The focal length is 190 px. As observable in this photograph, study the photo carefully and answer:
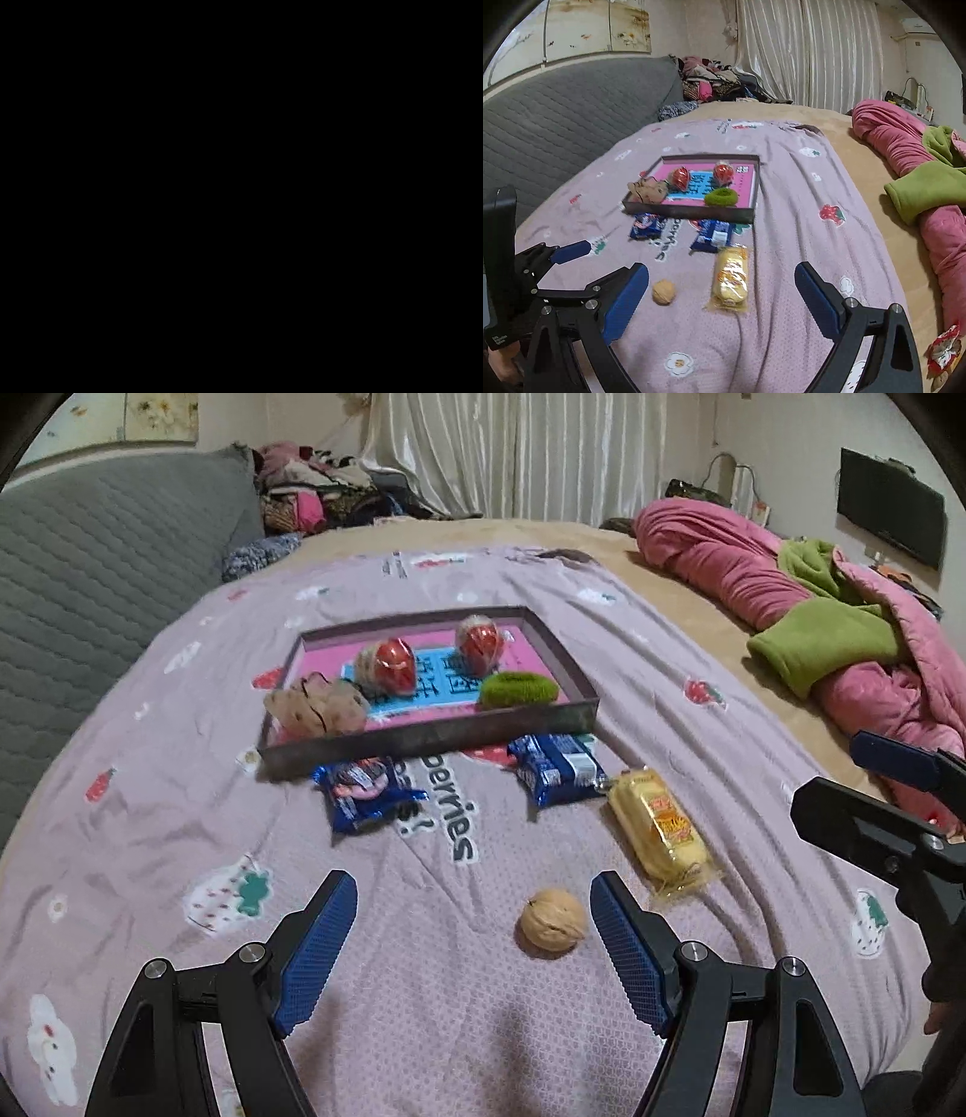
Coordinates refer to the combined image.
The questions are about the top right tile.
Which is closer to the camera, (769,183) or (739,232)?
(739,232)

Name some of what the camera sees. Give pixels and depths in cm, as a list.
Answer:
- walnut (663, 291): 22.1 cm

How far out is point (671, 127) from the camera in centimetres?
87.3

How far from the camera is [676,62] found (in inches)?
54.93

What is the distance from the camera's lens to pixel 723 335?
7.46 inches

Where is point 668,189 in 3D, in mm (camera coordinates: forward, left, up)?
(442, 135, 54)

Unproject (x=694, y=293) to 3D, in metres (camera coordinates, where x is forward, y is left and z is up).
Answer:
(0.236, 0.038, -0.113)

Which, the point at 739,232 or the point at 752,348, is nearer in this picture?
the point at 752,348

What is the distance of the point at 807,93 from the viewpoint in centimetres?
202.1

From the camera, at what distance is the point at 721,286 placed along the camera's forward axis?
219mm

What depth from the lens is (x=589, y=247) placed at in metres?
0.194

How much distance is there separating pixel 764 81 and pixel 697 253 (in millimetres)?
2607

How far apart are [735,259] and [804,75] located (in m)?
2.741

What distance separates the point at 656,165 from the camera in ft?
1.756

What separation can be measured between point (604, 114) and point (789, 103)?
210.5 centimetres

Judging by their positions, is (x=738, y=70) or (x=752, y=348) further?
(x=738, y=70)

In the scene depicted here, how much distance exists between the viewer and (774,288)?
0.229 metres

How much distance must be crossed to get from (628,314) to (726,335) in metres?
0.157
